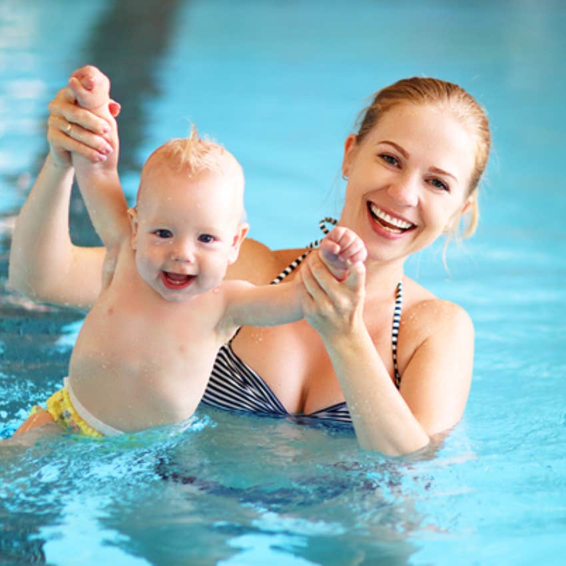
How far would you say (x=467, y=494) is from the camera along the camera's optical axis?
2.71m

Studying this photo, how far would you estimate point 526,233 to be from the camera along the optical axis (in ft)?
19.1

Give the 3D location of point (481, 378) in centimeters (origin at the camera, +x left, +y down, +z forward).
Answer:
(-79, 38, 395)

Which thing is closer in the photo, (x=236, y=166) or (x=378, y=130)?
(x=236, y=166)

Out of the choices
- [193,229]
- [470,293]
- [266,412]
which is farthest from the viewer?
[470,293]

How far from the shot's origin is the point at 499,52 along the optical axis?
430 inches

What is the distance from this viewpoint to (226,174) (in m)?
2.24

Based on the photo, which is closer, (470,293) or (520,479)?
(520,479)

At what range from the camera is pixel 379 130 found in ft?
9.32

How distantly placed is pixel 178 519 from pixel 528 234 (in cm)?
390

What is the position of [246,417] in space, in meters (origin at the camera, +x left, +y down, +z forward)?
(0.11, 0.38, 2.85)

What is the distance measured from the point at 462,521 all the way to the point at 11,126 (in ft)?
17.4

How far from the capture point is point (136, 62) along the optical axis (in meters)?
9.40

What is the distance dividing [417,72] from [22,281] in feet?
23.3

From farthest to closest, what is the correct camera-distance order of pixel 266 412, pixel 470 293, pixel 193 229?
1. pixel 470 293
2. pixel 266 412
3. pixel 193 229

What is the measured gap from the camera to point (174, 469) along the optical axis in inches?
101

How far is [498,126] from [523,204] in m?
1.92

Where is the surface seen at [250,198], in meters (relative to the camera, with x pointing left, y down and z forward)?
(0.20, -0.52, 6.15)

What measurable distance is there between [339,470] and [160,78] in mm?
6879

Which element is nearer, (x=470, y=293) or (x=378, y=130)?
(x=378, y=130)

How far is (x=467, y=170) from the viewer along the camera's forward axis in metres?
2.78

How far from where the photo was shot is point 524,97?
29.5 feet

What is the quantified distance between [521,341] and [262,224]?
77.5 inches
